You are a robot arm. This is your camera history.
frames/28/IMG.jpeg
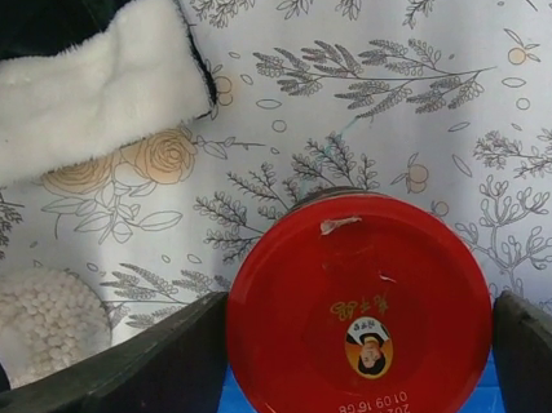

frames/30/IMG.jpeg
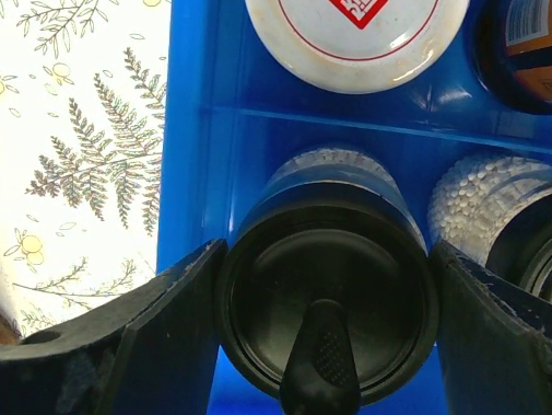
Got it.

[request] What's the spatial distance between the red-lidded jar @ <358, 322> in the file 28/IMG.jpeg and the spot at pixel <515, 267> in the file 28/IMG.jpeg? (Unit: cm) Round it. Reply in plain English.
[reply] A straight line from the red-lidded jar @ <358, 322> in the file 28/IMG.jpeg to the spot at pixel <515, 267> in the file 28/IMG.jpeg would be 16 cm long.
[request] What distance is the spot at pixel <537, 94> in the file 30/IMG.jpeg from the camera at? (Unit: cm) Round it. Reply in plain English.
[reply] The spot at pixel <537, 94> in the file 30/IMG.jpeg sits 16 cm from the camera.
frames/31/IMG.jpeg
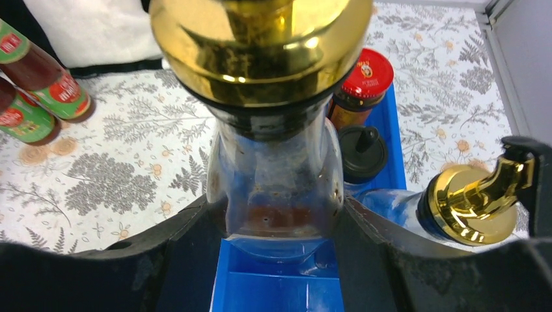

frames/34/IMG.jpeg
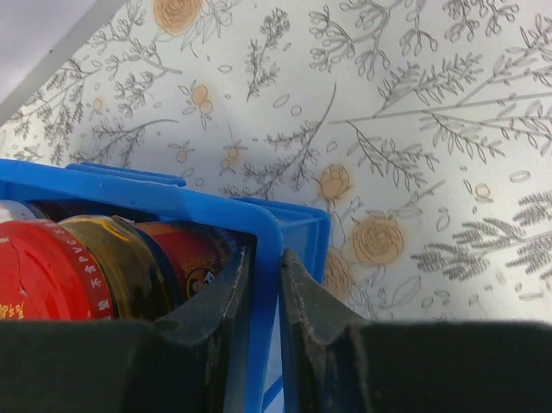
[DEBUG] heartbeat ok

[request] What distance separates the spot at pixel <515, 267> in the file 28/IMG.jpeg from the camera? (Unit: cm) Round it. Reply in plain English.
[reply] Relative to the camera, the spot at pixel <515, 267> in the file 28/IMG.jpeg sits at a depth of 26 cm.
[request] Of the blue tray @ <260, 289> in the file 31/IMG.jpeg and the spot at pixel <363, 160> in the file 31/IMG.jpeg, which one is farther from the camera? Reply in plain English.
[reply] Comparing how far the spot at pixel <363, 160> in the file 31/IMG.jpeg and the blue tray @ <260, 289> in the file 31/IMG.jpeg are from the camera, the farther is the blue tray @ <260, 289> in the file 31/IMG.jpeg.
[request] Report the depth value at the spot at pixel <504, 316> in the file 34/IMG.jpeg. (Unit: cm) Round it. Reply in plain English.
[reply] The range from the camera to the spot at pixel <504, 316> in the file 34/IMG.jpeg is 18 cm.
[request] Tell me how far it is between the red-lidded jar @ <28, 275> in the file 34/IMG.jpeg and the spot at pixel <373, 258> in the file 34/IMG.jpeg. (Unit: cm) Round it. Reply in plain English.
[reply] The spot at pixel <373, 258> in the file 34/IMG.jpeg lies at a distance from the red-lidded jar @ <28, 275> in the file 34/IMG.jpeg of about 16 cm.
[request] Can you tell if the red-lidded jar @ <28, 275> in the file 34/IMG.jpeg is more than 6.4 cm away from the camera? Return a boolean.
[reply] True
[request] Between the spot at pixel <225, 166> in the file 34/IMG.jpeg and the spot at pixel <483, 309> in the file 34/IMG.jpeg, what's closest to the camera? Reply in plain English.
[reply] Between the spot at pixel <225, 166> in the file 34/IMG.jpeg and the spot at pixel <483, 309> in the file 34/IMG.jpeg, the one that comes first in depth is the spot at pixel <483, 309> in the file 34/IMG.jpeg.
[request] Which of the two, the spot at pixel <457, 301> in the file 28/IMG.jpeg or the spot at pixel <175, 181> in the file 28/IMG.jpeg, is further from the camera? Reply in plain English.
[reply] Out of the spot at pixel <457, 301> in the file 28/IMG.jpeg and the spot at pixel <175, 181> in the file 28/IMG.jpeg, the one further from the camera is the spot at pixel <175, 181> in the file 28/IMG.jpeg.
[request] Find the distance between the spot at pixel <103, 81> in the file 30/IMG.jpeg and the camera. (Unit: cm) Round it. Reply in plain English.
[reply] From where the picture was taken, the spot at pixel <103, 81> in the file 30/IMG.jpeg is about 23 cm away.
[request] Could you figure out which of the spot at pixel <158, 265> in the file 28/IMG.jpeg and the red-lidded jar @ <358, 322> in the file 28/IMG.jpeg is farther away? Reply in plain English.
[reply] Between the spot at pixel <158, 265> in the file 28/IMG.jpeg and the red-lidded jar @ <358, 322> in the file 28/IMG.jpeg, the more distant from the lens is the spot at pixel <158, 265> in the file 28/IMG.jpeg.
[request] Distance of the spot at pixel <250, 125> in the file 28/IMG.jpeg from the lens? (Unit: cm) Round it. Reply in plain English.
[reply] The depth of the spot at pixel <250, 125> in the file 28/IMG.jpeg is 27 cm.
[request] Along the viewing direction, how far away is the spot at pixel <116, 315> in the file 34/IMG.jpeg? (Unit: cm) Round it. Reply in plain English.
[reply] Measured from the camera, the spot at pixel <116, 315> in the file 34/IMG.jpeg is 11 cm away.
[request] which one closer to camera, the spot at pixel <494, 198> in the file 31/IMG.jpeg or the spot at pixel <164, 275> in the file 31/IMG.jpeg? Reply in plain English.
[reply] In the depth comparison of the spot at pixel <494, 198> in the file 31/IMG.jpeg and the spot at pixel <164, 275> in the file 31/IMG.jpeg, the closer one is the spot at pixel <164, 275> in the file 31/IMG.jpeg.
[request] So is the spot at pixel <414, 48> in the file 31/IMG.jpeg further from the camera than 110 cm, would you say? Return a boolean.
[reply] False
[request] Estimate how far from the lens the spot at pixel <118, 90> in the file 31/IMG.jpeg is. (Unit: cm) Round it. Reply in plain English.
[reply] From the look of it, the spot at pixel <118, 90> in the file 31/IMG.jpeg is 45 cm from the camera.
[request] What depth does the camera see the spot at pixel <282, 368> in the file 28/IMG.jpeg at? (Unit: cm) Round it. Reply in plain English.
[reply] The range from the camera to the spot at pixel <282, 368> in the file 28/IMG.jpeg is 14 cm.
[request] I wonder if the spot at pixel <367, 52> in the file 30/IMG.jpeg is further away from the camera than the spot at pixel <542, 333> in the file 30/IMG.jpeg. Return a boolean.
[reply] True
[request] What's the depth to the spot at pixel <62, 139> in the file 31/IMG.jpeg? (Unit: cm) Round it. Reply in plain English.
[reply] The spot at pixel <62, 139> in the file 31/IMG.jpeg has a depth from the camera of 41 cm.
